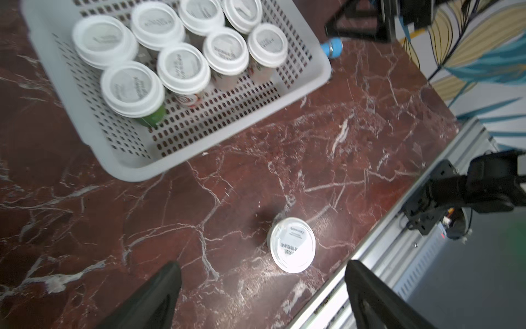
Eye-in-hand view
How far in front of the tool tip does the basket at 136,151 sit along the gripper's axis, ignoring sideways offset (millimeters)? The basket at 136,151 is 174 millimeters ahead.
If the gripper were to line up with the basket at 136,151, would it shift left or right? It's left for the basket at 136,151.
